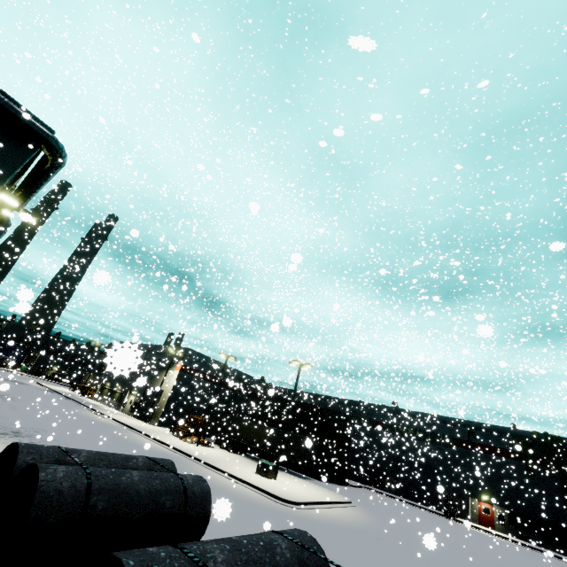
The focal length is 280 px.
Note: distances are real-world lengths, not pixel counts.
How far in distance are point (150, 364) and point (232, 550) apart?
5077cm

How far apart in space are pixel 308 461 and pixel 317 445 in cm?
226

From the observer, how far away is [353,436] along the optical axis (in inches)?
1742

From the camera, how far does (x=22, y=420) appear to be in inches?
806

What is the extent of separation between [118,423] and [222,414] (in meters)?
14.0

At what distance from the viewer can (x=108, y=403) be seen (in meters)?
47.8

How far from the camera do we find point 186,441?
30.8 metres

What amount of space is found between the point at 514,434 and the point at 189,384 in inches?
1688

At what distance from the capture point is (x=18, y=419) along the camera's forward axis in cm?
2034

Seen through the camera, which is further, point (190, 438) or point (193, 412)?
point (193, 412)

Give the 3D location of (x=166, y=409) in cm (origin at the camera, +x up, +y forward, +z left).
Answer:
(-1746, 3922, 1612)

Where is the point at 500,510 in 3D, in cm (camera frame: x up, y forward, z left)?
(-2549, 3180, -2439)

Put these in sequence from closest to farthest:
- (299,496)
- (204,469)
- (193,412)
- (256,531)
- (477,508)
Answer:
(256,531)
(299,496)
(204,469)
(477,508)
(193,412)

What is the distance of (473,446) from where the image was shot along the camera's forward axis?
35812mm

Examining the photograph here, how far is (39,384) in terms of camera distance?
172ft

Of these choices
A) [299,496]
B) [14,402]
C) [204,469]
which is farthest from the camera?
[14,402]

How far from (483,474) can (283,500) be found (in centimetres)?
3009

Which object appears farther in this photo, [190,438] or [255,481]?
[190,438]

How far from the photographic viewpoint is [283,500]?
59.8ft

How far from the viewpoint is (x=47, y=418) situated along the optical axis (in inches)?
931

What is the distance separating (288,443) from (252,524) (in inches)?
871

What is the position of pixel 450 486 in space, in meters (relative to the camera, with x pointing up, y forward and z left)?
(-25.19, 35.12, -20.69)

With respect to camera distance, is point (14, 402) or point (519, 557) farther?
point (14, 402)
